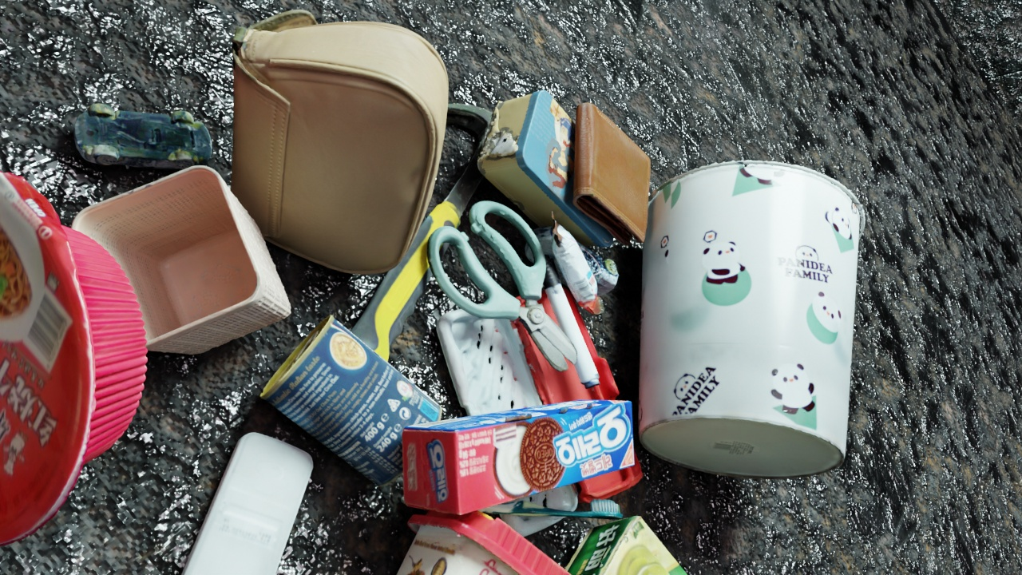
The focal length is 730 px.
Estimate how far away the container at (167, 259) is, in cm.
47.5
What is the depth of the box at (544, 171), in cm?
72.6
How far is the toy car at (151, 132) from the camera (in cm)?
53.7
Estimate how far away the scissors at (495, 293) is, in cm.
64.1
